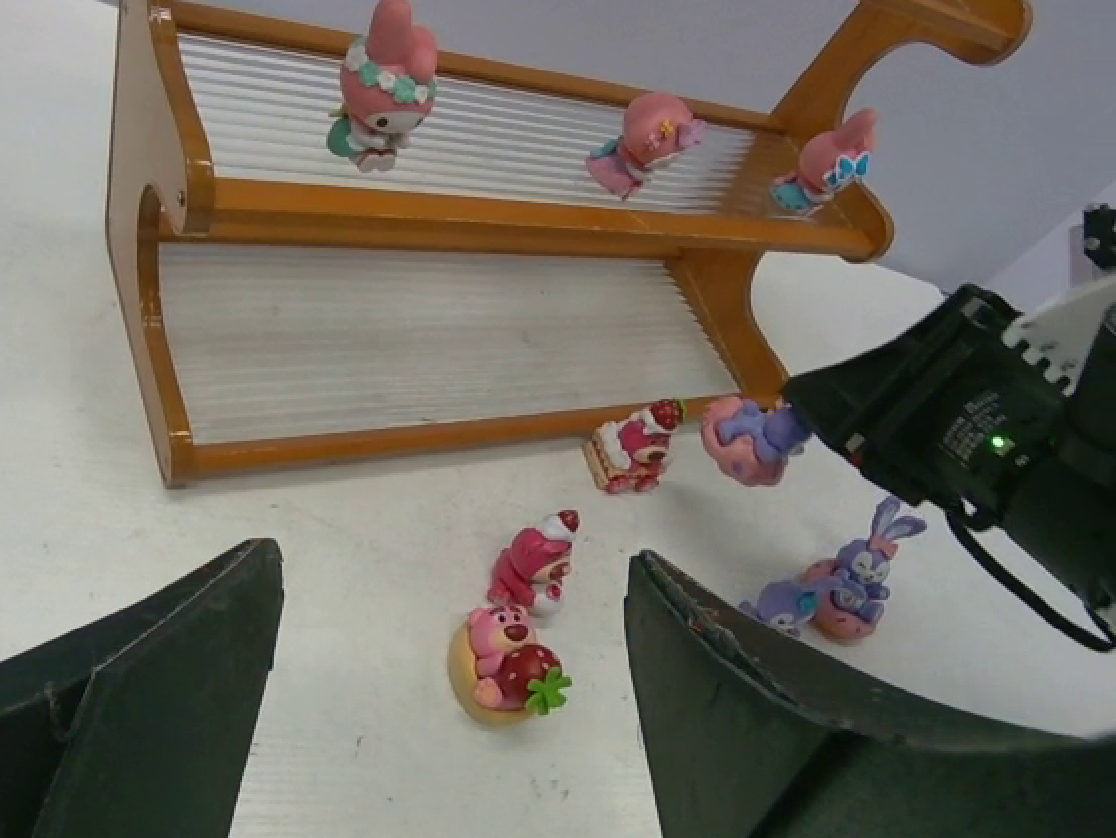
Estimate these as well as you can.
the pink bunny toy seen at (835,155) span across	4cm
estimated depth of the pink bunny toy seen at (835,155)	50cm
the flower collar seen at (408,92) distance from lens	33cm
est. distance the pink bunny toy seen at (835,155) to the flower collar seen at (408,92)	31cm
